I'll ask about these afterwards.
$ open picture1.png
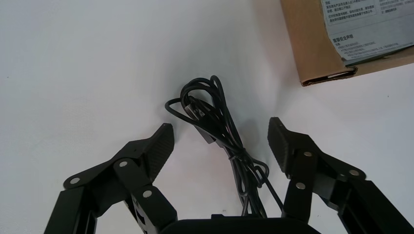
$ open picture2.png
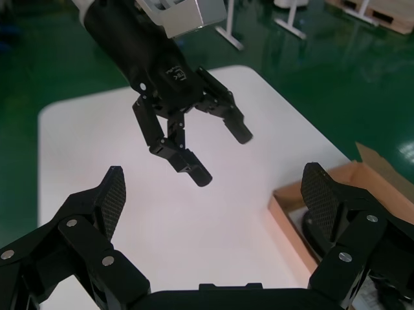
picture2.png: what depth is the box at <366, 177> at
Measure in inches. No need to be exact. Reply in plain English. Around 20 in.
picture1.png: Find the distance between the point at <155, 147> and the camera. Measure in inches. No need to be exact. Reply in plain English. The depth is 5 in.
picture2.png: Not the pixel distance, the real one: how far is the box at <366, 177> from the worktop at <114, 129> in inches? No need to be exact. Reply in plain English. Straight line: 20 in.
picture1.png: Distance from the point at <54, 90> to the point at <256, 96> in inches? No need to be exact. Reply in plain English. My estimate is 6 in.
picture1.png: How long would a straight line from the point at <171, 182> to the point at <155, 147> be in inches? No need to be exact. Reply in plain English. About 2 in, straight-line.
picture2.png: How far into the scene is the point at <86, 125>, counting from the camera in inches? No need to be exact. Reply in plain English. 25 in, roughly.
